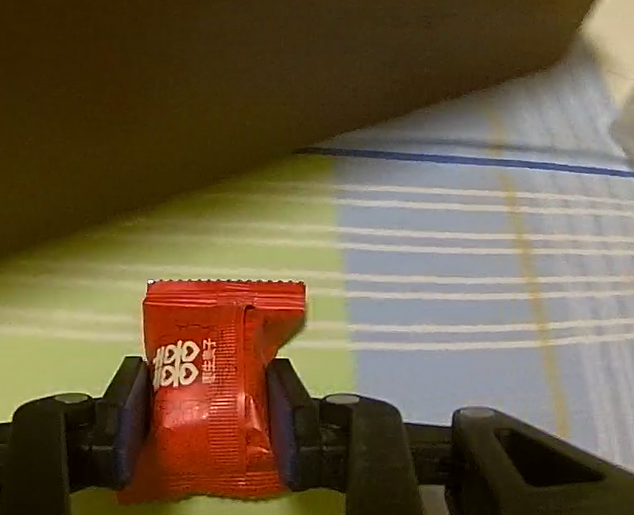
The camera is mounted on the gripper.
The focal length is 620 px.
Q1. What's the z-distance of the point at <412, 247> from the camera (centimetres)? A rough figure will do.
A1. Depth: 21 cm.

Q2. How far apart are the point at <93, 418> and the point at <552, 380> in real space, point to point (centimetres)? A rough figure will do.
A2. About 15 cm, straight-line.

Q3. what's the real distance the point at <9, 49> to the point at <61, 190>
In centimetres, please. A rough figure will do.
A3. It comes to 6 cm.

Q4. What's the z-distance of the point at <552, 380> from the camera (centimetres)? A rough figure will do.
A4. Roughly 20 cm from the viewpoint.

